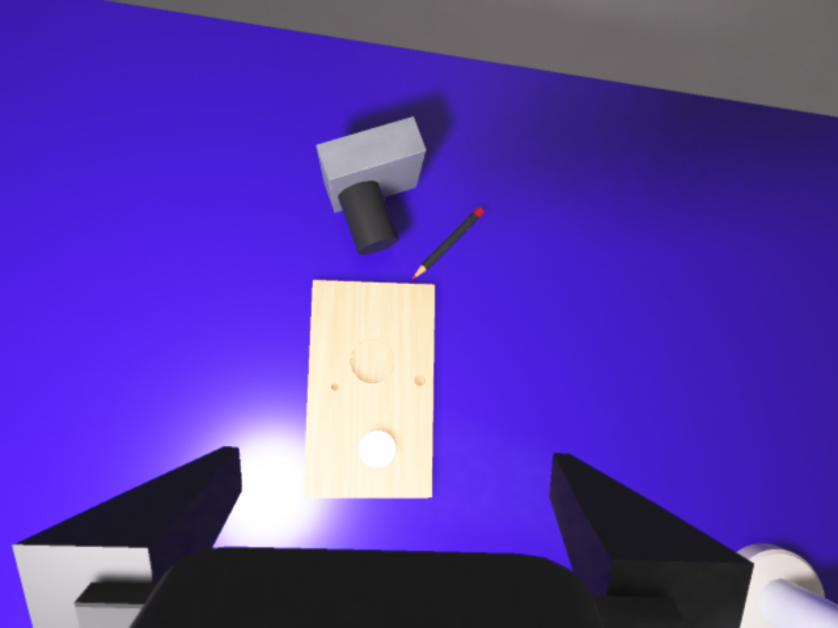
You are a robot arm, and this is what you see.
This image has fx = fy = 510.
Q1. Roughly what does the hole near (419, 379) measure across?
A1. Around 10 mm.

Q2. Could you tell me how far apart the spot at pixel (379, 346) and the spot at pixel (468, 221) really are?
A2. Around 143 mm.

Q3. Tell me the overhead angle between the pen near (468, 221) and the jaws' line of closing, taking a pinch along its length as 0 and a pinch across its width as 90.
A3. Around 47 deg.

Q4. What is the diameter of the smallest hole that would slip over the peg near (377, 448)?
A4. Around 31 mm.

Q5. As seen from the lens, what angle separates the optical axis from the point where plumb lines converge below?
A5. Around 9 deg.

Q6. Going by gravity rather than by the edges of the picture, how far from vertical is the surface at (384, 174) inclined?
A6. Around 0 deg.

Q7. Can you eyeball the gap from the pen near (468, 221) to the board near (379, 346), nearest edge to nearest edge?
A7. Around 5 mm.

